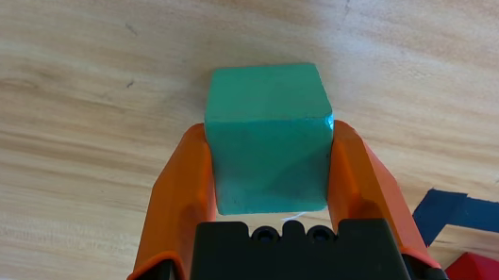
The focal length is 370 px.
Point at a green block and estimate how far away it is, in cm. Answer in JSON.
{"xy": [268, 119], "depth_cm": 12.1}
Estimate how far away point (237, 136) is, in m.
0.124
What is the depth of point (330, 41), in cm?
14.3
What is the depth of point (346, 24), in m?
0.140
